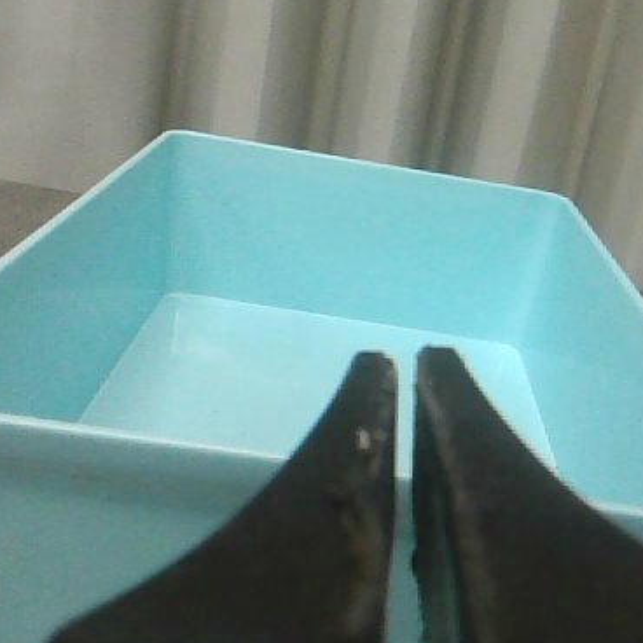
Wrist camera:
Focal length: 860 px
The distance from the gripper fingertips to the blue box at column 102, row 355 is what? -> Around 32.0 cm
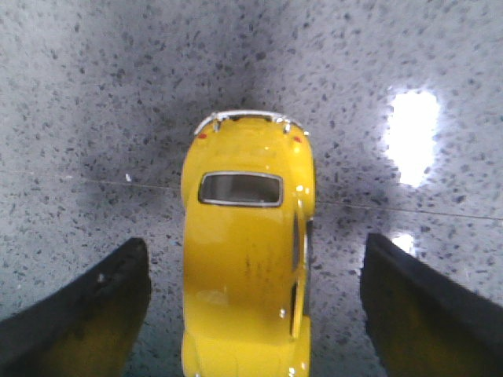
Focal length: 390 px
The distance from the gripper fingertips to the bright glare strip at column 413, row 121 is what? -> Around 7.9 cm
